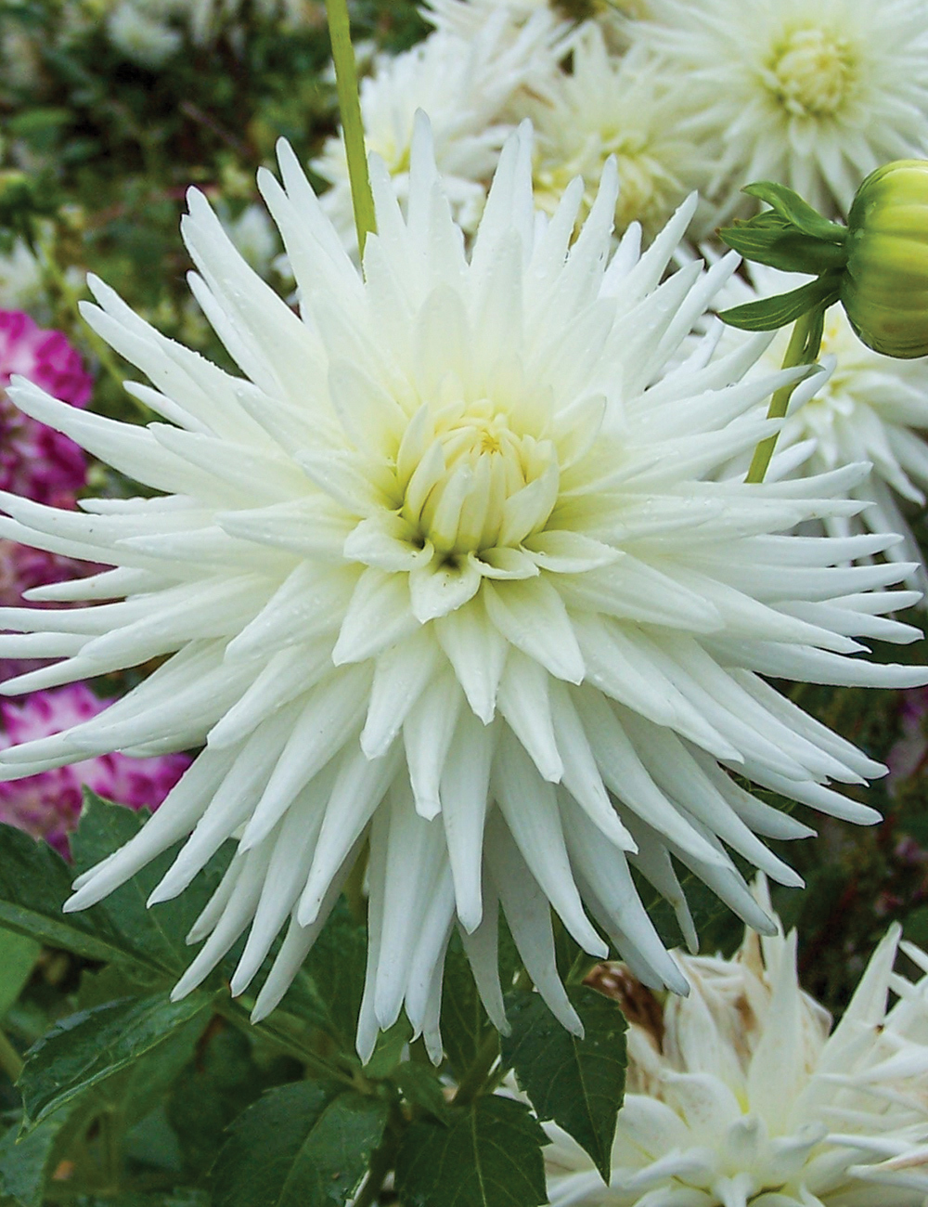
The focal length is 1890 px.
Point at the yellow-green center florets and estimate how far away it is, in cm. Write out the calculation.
Position in the image: (474, 479)
Opposite edges: (397, 467), (557, 493)
Size in pixels = sqrt((557 - 397)^2 + (493 - 467)^2) = 162 px
Real size ≈ 2.6 cm
Distance = focal length * real size / size in pixels = 1890 * 2.6 / 162 = 30.3 cm
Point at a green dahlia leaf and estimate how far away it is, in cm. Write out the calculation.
Position in the image: (96, 1049)
Opposite edges: (22, 1093), (208, 993)
Size in pixels = sqrt((208 - 22)^2 + (1093 - 993)^2) = 211 px
Real size ≈ 3.7 cm
Distance = focal length * real size / size in pixels = 1890 * 3.7 / 211 = 33.1 cm
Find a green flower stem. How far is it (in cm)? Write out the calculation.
Position in the image: (782, 396)
Opposite edges: (752, 481), (818, 306)
Size in pixels = sqrt((818 - 752)^2 + (481 - 306)^2) = 187 px
Real size ≈ 3.2 cm
Distance = focal length * real size / size in pixels = 1890 * 3.2 / 187 = 32.3 cm
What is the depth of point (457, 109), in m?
0.50
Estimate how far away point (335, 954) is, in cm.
37.1
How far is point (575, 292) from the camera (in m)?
0.31
